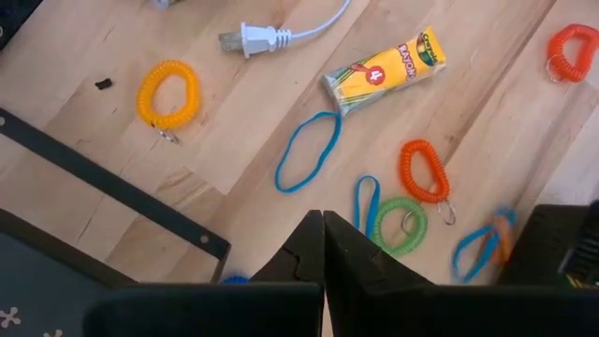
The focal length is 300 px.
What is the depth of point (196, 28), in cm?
23.9
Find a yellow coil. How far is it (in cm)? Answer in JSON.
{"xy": [169, 66], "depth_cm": 23.4}
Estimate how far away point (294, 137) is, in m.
0.248
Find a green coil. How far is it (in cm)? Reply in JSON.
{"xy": [400, 202], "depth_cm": 25.7}
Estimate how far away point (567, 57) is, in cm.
28.2
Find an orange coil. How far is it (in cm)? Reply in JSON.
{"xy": [573, 73], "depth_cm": 27.8}
